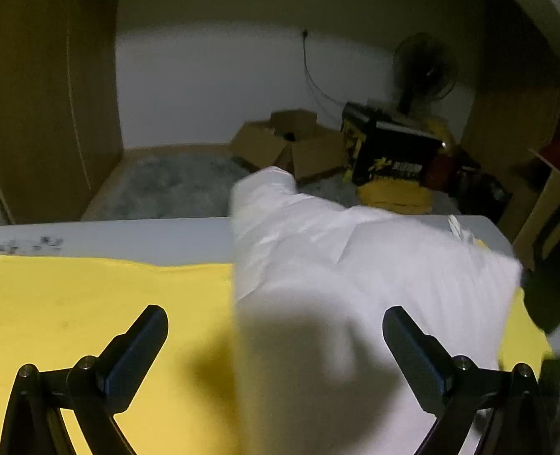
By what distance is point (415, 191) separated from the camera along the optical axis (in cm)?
140.4

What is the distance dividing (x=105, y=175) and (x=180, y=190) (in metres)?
0.444

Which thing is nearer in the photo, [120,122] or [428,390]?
[428,390]

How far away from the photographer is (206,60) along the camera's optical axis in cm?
119.5

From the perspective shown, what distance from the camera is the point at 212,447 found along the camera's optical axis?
0.589ft

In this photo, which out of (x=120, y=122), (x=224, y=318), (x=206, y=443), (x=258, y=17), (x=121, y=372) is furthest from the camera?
(x=120, y=122)

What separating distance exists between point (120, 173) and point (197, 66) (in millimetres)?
751

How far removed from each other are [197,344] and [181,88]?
1.462m

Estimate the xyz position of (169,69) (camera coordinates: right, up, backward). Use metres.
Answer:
(-0.632, 0.913, -1.184)

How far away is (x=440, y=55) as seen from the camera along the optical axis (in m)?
1.047

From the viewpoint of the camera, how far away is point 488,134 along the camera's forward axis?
1.496 metres

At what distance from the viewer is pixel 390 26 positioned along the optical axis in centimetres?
114.9

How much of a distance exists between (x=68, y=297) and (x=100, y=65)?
1.159m

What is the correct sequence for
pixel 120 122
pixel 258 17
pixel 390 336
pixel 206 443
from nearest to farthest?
pixel 390 336, pixel 206 443, pixel 258 17, pixel 120 122

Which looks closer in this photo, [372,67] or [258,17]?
[258,17]

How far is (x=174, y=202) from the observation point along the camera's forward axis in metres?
1.083

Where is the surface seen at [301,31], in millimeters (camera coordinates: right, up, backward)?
(123, 1120, -1159)

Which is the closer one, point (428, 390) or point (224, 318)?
point (428, 390)

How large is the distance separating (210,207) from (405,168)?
1.123 m

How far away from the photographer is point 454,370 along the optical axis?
0.190ft

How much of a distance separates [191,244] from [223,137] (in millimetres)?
1272

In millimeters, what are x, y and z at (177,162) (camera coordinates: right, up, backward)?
(-595, 381, -1391)

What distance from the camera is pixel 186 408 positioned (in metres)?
0.208
